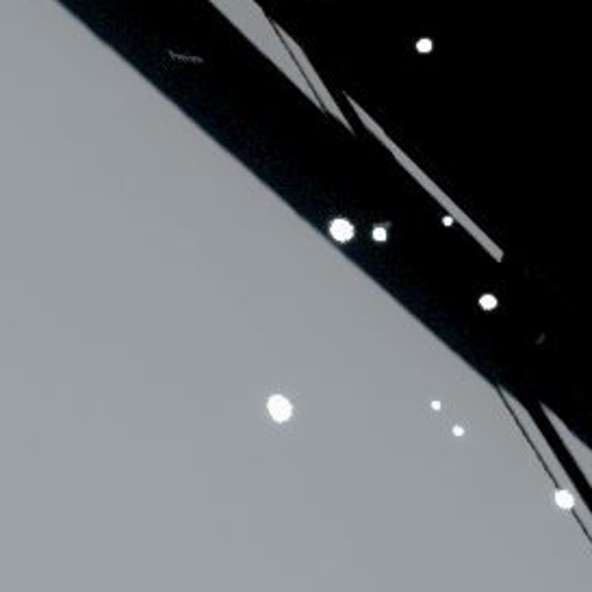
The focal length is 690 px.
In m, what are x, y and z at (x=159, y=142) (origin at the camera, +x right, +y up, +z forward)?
(-1.29, 1.44, 6.22)

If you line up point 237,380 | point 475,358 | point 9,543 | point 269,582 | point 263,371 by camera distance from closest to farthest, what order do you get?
point 9,543 → point 269,582 → point 237,380 → point 263,371 → point 475,358

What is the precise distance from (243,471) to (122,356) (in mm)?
1248

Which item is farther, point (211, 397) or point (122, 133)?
point (122, 133)

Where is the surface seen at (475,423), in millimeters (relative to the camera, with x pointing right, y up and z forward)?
(2003, -1425, 8864)

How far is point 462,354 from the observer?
9.62 meters

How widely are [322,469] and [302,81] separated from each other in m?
6.00

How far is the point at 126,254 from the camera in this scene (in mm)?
5145

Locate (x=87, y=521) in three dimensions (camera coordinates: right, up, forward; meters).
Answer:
(-1.19, -1.25, 3.93)

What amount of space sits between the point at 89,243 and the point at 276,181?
3.26m

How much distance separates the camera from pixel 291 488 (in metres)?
5.51

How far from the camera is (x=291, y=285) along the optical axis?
694 centimetres

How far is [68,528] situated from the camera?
380 centimetres

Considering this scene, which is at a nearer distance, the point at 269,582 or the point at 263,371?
the point at 269,582

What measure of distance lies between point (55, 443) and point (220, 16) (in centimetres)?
660

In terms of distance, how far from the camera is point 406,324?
8667mm

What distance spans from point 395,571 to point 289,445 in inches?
54.1

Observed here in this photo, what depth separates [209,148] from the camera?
272 inches

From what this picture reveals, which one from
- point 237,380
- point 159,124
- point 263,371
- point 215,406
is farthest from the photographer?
point 159,124

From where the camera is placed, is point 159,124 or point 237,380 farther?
point 159,124

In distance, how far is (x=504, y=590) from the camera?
746 cm

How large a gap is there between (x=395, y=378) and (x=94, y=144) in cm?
408

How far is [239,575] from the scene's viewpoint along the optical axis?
4.69m
